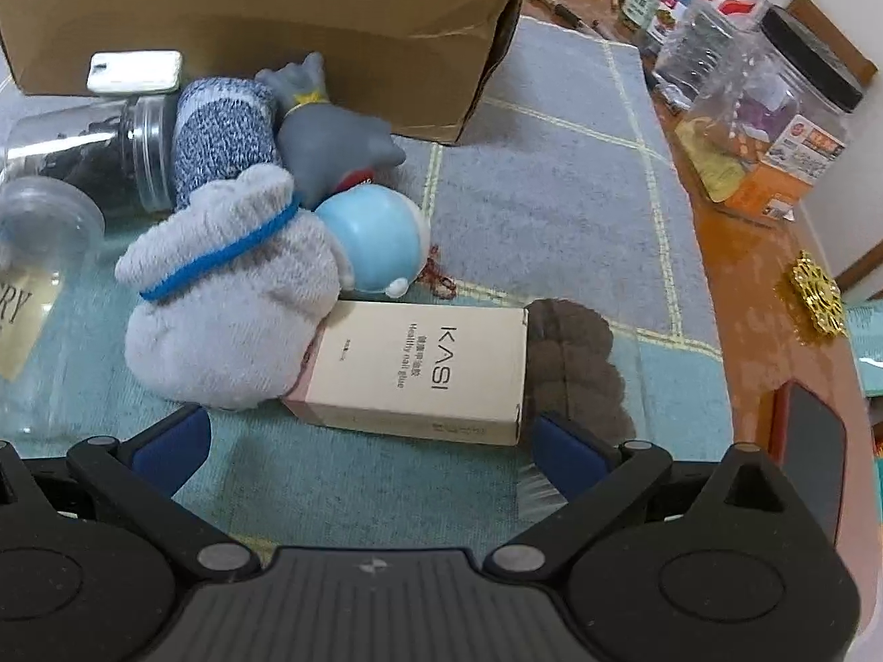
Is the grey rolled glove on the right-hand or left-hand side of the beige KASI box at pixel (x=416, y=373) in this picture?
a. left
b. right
a
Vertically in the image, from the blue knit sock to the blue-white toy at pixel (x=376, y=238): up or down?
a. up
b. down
b
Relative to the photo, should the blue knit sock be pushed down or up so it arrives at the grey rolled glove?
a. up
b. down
b
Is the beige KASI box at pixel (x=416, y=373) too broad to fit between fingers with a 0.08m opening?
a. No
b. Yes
a
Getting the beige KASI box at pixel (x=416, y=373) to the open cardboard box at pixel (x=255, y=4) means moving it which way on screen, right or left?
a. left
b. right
a
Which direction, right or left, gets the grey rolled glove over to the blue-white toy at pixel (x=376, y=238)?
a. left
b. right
b
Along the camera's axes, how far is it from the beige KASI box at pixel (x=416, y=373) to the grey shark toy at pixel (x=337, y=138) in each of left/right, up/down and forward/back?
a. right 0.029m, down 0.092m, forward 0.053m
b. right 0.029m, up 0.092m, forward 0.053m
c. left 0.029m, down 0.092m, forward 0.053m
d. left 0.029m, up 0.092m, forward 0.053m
d
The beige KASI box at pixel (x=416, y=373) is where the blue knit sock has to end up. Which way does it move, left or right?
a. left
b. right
b
